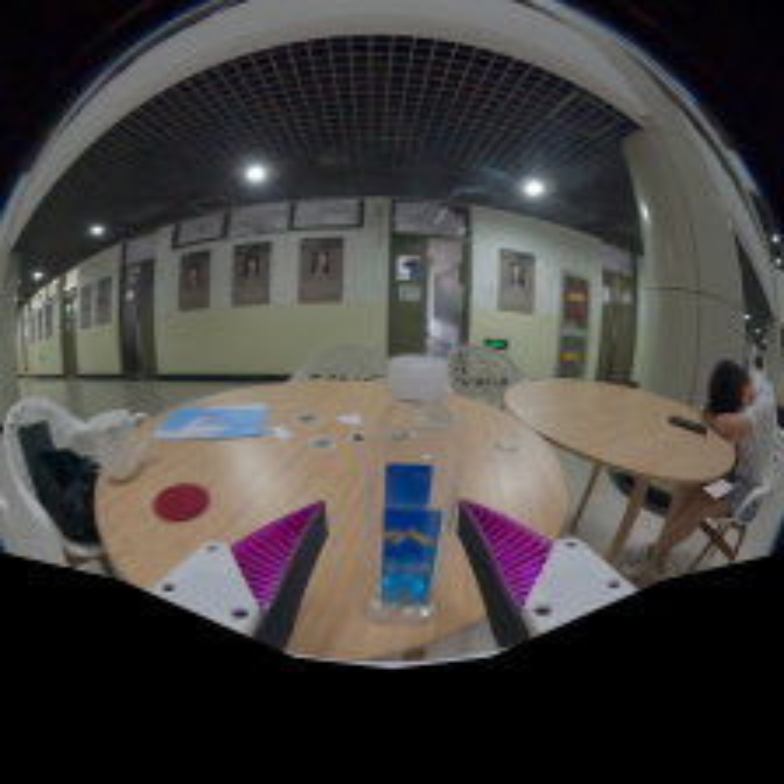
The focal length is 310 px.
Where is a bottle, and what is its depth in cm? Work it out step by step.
Location: (414, 470)
Edge pixels: (372, 488), (456, 488)
Span in the image = 456 - 372 = 84 px
True span ≈ 5.0 cm
Depth = focal length · true span / span in the image = 310 · 5.0 / 84 = 18.5 cm
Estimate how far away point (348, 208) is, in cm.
365.3
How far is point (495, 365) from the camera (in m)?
1.738
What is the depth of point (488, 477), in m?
0.438
